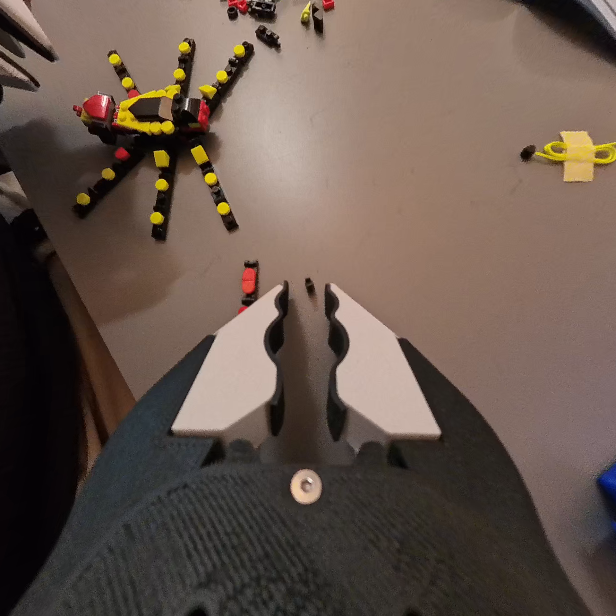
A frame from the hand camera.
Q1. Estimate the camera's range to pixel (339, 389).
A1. 7.4 cm

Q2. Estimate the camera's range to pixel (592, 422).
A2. 13.5 cm

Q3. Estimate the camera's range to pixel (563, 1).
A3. 17.8 cm

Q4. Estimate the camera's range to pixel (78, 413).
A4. 18.4 cm

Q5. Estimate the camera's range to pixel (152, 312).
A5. 16.8 cm

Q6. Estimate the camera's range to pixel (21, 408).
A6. 16.0 cm

